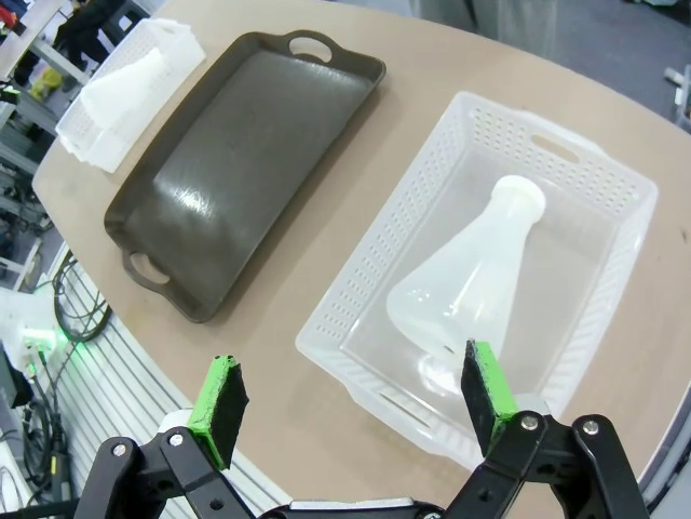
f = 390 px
> Could you tell me how far apart the flask located at <475, 287> and the spot at pixel <208, 469> really are, in cm? Just the number.
25.8
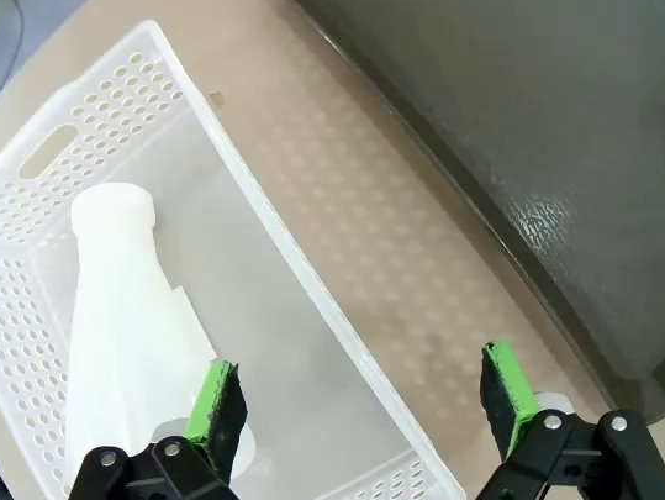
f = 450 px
> Could you tell me how far apart the spot at pixel <328, 9> and the bare table located at <353, 184> really are, in cm? Just the number.
12.2
